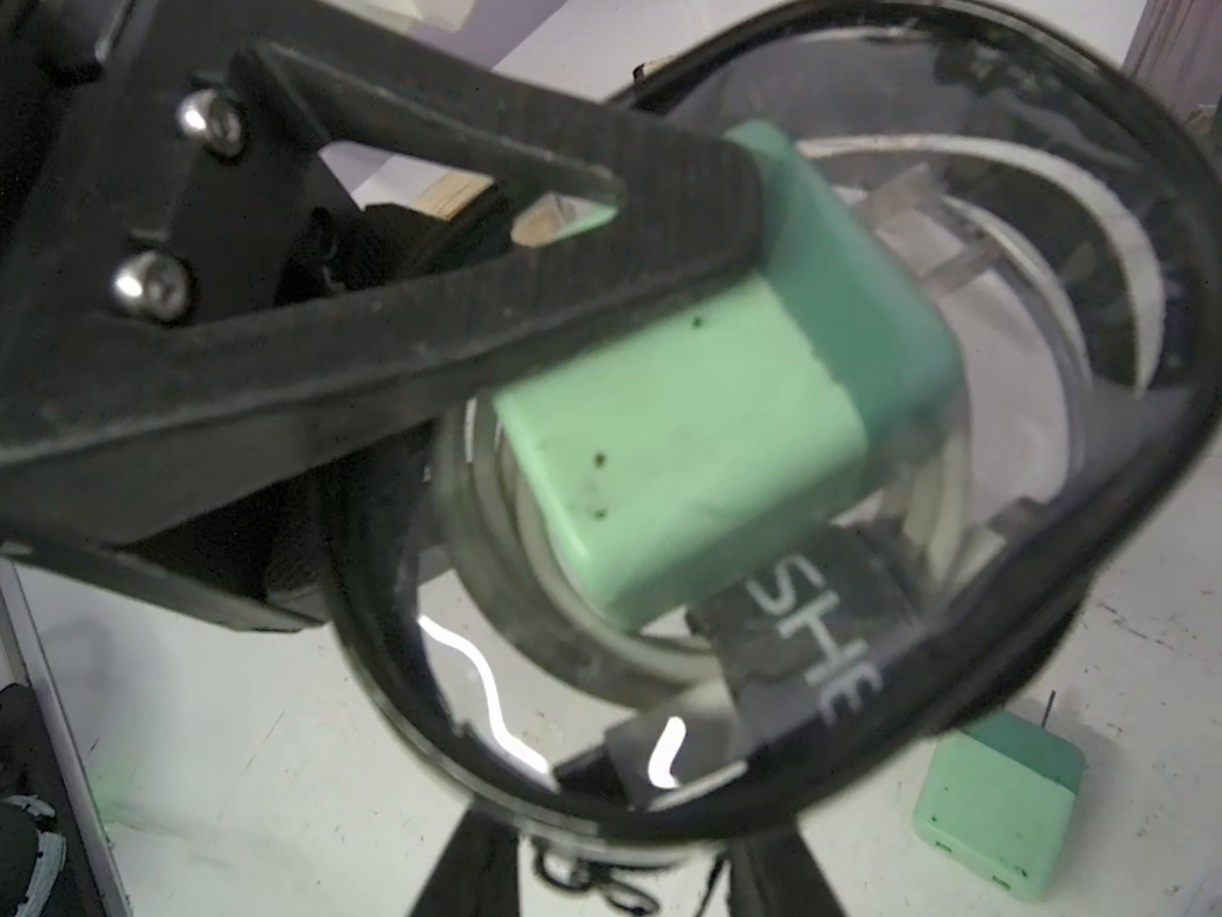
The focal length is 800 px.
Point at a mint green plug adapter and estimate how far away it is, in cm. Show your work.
Pixel: (702, 441)
Edge pixels: (548, 537), (883, 247)
Size in pixels = √((883 − 548)² + (537 − 247)²) = 443 px
True size ≈ 4.5 cm
Depth = focal length × true size / size in pixels = 800 × 4.5 / 443 = 8.1 cm
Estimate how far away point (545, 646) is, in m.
0.08
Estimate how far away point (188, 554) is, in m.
0.10
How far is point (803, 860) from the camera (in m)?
0.08
